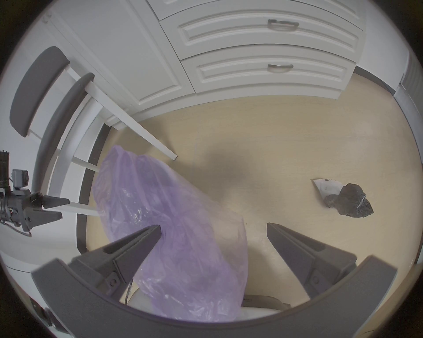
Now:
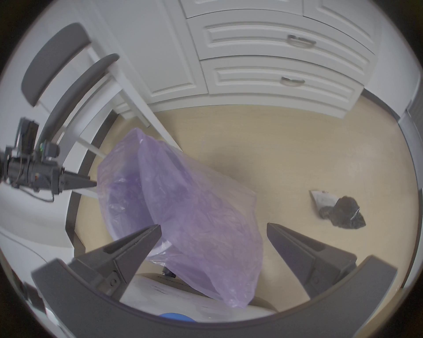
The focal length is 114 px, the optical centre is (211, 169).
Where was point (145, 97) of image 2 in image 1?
[133, 107]
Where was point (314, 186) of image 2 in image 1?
[316, 174]
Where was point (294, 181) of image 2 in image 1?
[295, 172]
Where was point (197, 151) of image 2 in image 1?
[191, 153]
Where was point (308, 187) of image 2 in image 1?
[310, 175]
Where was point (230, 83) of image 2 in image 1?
[215, 79]
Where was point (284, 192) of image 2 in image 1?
[285, 184]
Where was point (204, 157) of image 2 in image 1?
[199, 159]
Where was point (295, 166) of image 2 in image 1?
[294, 156]
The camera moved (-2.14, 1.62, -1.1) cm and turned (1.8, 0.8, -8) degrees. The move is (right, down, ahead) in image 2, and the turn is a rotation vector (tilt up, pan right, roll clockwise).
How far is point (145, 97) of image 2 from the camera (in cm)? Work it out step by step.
Match in image 1: (133, 107)
Lens distortion: too large to triangulate
Estimated depth ≈ 58.0 cm
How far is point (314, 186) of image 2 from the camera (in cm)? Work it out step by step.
Match in image 1: (316, 174)
Lens distortion: too large to triangulate
Estimated depth ≈ 33.5 cm
